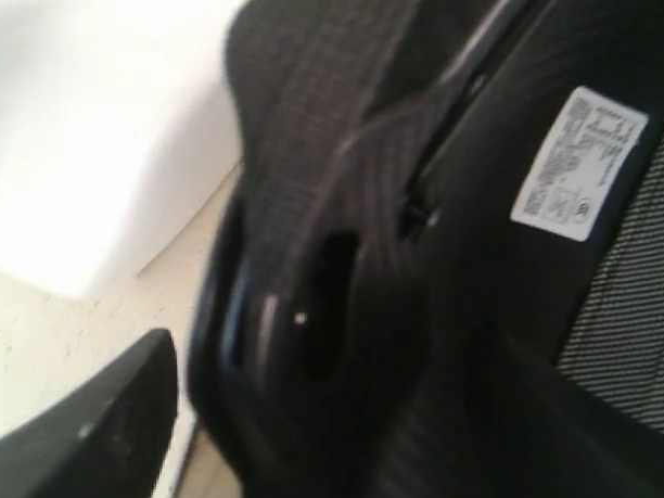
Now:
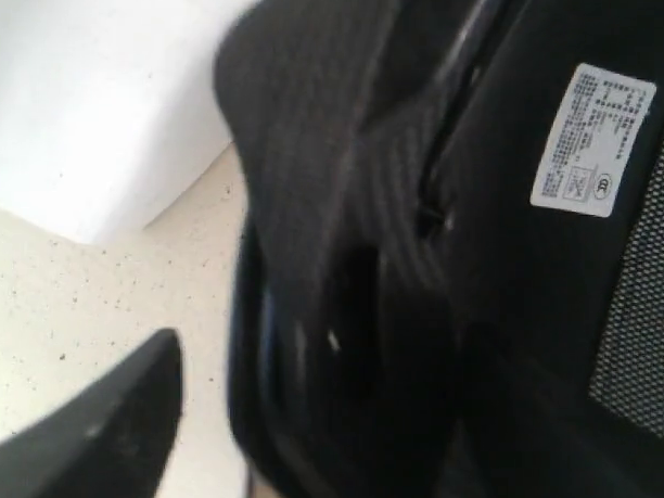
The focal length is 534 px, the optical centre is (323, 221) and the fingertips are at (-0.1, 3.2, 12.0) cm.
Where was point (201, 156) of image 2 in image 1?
[190, 201]
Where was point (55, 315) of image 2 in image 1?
[50, 367]
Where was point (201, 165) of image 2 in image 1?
[191, 210]
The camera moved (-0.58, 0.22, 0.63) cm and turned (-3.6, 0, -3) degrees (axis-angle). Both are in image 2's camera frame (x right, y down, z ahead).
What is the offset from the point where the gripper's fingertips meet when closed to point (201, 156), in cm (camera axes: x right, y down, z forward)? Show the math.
Match in image 1: (190, 201)
Lens distortion: small, but there's too little parallax to triangulate reliably
Depth ≈ 19.3 cm
Right of the camera = (x - centre x) · depth / focal length = (201 - 323) · 19.3 / 534 = -4.4 cm
Down from the camera = (y - centre y) · depth / focal length = (156 - 221) · 19.3 / 534 = -2.3 cm
Offset = (right, down, depth) - fingertips = (-4.4, -2.3, 19.3) - (-0.1, 3.2, 12.0) = (-4.3, -5.5, 7.3) cm
Between the fingers? no
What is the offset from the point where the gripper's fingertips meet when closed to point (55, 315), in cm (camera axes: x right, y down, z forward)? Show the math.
Match in image 1: (50, 367)
Lens distortion: small
Without the rotation = (50, 367) rotated by (3.6, 0, 3) degrees = (48, 317)
Disparity in x = 48 - 55 = -7 px, too small to triangulate
Depth ≈ 21.1 cm
Right of the camera = (x - centre x) · depth / focal length = (55 - 323) · 21.1 / 534 = -10.6 cm
Down from the camera = (y - centre y) · depth / focal length = (315 - 221) · 21.1 / 534 = 3.7 cm
Offset = (right, down, depth) - fingertips = (-10.6, 3.7, 21.1) - (-0.1, 3.2, 12.0) = (-10.5, 0.5, 9.1) cm
Between the fingers? no
